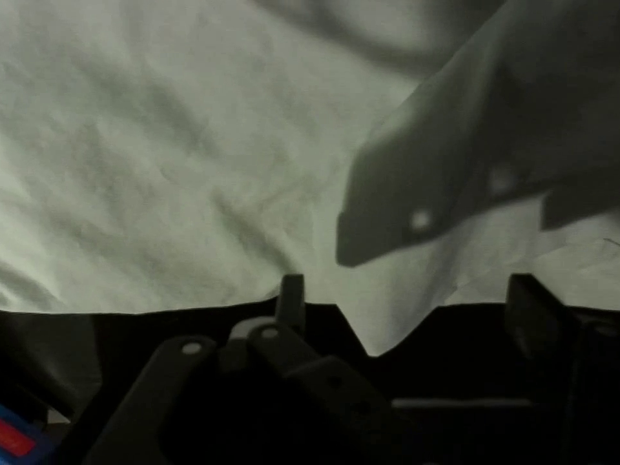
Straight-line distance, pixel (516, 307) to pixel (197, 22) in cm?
14.7 cm
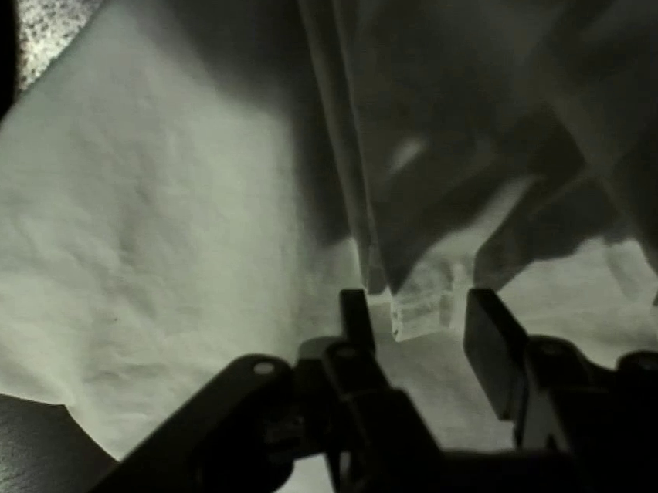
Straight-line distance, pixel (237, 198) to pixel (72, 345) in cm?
7.4 cm
